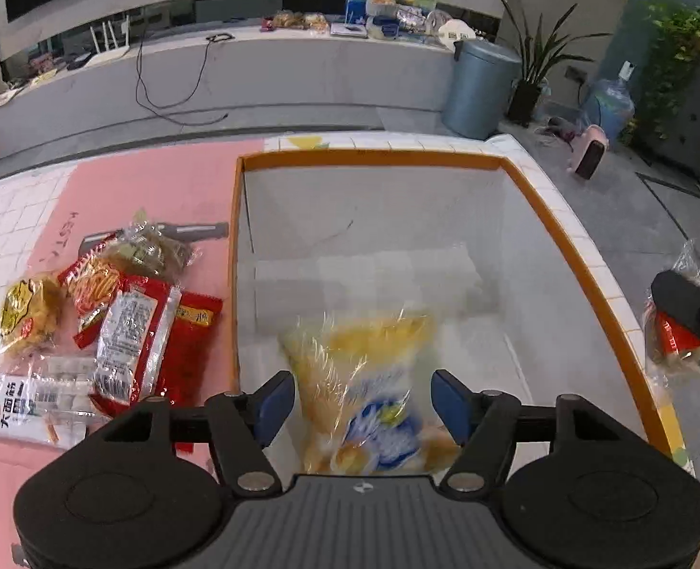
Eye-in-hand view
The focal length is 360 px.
Estimate the real-world distance between the spot at column 256, row 173 and the spot at column 161, row 63. 138.3 cm
Estimate the real-world distance between the spot at column 306, row 316 and the spot at column 193, row 504. 23.5 cm
Estimate the real-world distance between the spot at column 333, row 215 and the spot at column 201, row 303. 12.8 cm
How far back from the lens is the spot at column 306, row 316? 28.4 cm
Pick the farther one: the spot at column 193, row 504 or the spot at column 333, row 215. the spot at column 333, row 215
What's the distance to the spot at column 161, row 63 from the camera position? 109.3 cm
Give me the range from the camera to the spot at column 201, row 303. 27.2 cm
